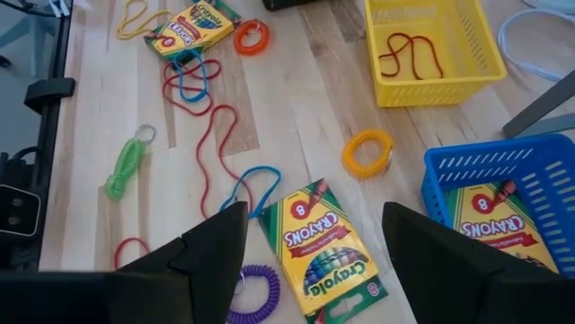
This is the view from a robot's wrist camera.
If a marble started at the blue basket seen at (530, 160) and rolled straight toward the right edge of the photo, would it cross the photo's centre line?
no
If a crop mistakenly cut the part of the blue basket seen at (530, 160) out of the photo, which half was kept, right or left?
left
